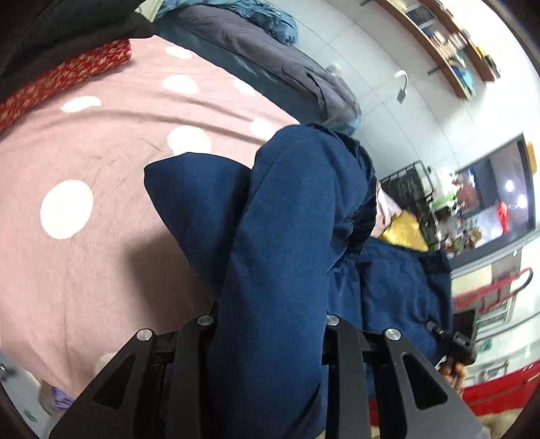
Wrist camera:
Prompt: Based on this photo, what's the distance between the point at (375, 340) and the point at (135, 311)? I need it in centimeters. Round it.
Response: Around 18 centimeters

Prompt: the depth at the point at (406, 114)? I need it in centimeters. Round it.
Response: Around 107 centimeters

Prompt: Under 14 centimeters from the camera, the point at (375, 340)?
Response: Yep

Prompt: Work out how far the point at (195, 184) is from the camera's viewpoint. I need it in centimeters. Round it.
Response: Around 11 centimeters

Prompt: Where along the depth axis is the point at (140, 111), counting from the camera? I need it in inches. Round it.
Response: Around 8 inches

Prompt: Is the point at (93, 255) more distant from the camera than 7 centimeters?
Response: Yep

